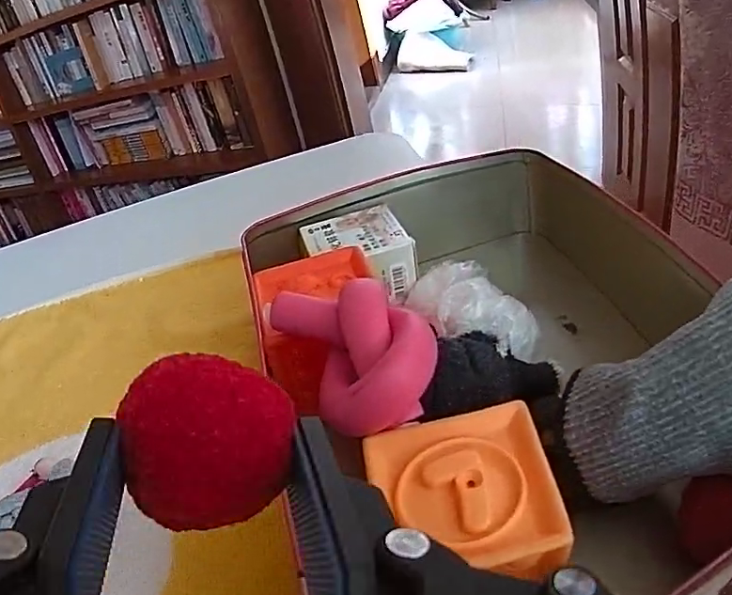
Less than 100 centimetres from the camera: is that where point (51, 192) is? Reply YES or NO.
NO.
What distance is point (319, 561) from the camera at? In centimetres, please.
The depth of point (319, 561) is 8 centimetres.
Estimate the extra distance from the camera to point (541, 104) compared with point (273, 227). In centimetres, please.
Subtracting the depth of point (273, 227) from that of point (541, 104) gives 200 centimetres.
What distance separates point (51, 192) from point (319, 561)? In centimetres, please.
Measured point to point, point (51, 192) and point (319, 561) are 189 centimetres apart.
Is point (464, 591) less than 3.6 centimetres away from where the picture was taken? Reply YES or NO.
NO.
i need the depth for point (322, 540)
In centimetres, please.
Point (322, 540) appears at a camera distance of 8 centimetres.
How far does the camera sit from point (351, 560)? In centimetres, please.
The camera is separated from point (351, 560) by 8 centimetres.
